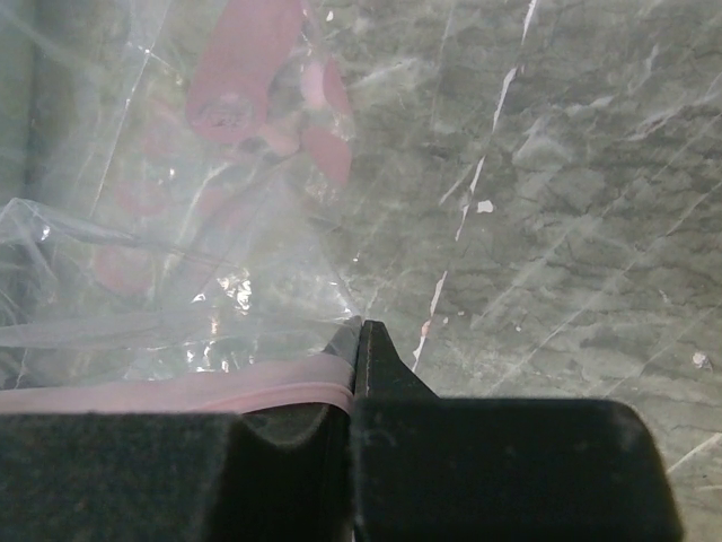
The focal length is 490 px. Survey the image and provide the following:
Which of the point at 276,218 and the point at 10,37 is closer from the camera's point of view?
the point at 276,218

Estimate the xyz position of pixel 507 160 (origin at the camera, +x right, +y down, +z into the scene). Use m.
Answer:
(0.068, -0.051, 0.223)

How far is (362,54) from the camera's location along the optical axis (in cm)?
24.8

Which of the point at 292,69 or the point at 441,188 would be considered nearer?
the point at 441,188

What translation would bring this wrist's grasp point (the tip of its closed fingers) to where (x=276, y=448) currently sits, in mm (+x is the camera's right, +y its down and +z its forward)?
(-9, -2, -106)

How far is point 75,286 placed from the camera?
0.383 m

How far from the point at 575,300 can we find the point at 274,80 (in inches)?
7.75

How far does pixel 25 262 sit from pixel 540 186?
1.266 feet

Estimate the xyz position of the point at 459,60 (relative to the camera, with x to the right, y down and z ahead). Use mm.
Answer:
(46, -99, 226)

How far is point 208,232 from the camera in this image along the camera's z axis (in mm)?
317

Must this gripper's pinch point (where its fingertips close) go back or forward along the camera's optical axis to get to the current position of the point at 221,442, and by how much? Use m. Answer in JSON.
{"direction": "back", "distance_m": 0.116}

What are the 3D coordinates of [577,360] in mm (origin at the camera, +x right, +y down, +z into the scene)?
(100, 42, 222)

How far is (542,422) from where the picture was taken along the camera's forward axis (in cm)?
3.3

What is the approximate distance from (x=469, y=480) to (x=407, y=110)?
0.231 m

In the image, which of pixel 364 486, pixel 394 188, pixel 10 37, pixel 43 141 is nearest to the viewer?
pixel 364 486

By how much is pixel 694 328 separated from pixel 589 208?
6.6cm

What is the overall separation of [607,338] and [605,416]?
205mm

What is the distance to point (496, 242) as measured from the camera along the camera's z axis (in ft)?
0.757

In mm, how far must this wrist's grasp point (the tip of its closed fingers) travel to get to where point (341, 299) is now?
128

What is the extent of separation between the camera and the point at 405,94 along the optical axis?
24.1 cm

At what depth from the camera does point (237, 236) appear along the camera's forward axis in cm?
30.6

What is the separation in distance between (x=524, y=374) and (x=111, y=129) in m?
0.310

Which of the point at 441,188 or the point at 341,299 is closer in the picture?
the point at 441,188

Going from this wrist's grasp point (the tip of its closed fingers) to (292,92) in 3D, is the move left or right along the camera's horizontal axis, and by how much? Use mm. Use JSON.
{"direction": "left", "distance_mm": 39}

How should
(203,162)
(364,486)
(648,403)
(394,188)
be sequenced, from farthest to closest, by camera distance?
(203,162) → (394,188) → (648,403) → (364,486)

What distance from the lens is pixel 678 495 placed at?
0.210 m

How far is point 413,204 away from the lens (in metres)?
0.248
